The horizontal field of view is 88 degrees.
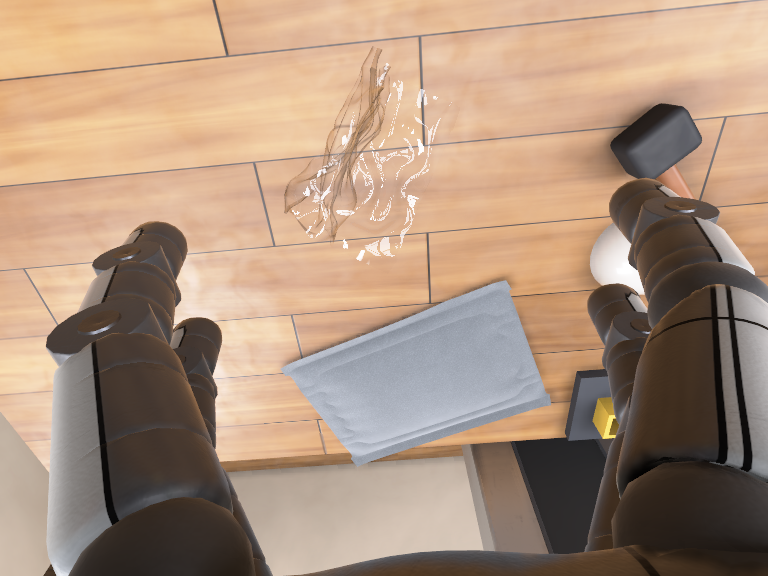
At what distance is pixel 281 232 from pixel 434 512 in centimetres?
153.7

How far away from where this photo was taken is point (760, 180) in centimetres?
40.7

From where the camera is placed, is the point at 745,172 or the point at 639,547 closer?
the point at 639,547

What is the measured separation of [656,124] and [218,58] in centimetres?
38.3

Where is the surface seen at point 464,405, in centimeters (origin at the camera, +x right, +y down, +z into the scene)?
(11.0, 16.0, 54.7)

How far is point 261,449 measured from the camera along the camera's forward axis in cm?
60.1

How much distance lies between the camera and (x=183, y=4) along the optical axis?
0.328 metres

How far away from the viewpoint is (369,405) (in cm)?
54.3

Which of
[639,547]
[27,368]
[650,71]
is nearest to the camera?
[639,547]

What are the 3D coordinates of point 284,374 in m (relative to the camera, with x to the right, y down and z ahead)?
(-0.129, 0.112, 0.521)

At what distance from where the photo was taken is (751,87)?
364 millimetres

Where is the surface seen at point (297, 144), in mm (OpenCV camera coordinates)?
(-83, -137, 384)

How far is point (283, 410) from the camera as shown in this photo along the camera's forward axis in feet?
1.841

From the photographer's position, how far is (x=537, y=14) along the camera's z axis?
0.335 meters

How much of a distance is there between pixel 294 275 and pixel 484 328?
0.234 m

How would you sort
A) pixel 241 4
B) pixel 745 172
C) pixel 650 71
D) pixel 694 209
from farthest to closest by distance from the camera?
pixel 745 172 > pixel 650 71 > pixel 241 4 > pixel 694 209

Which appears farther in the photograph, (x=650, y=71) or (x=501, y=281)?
(x=501, y=281)

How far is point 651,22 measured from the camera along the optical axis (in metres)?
0.338

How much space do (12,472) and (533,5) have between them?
5.760 feet

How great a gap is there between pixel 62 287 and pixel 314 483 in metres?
1.552

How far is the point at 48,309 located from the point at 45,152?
193 mm

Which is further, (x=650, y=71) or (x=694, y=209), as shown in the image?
(x=650, y=71)

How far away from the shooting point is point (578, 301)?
1.564 feet
